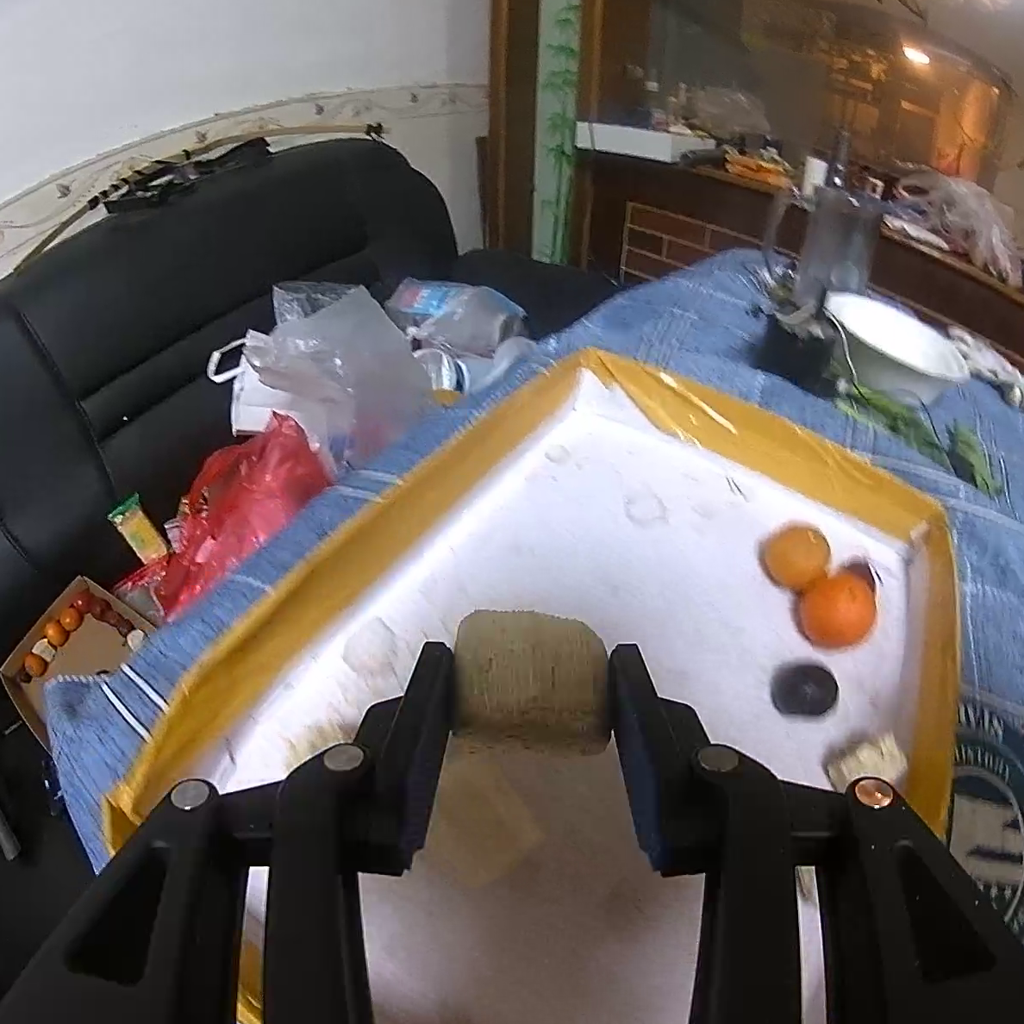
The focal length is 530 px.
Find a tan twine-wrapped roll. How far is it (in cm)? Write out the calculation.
Position in the image: (530, 678)
Opposite edges: (456, 679), (606, 685)
Size in pixels = √((606 - 456)² + (685 - 679)²) = 150 px
Real size ≈ 3.2 cm
Distance = focal length × real size / size in pixels = 530 × 3.2 / 150 = 11.3 cm
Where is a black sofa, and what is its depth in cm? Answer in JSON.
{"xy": [132, 299], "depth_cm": 57.9}
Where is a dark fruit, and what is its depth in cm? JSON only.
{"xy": [804, 689], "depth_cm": 17.6}
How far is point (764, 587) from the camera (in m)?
0.229
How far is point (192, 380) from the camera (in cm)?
68.3
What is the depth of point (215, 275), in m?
0.682
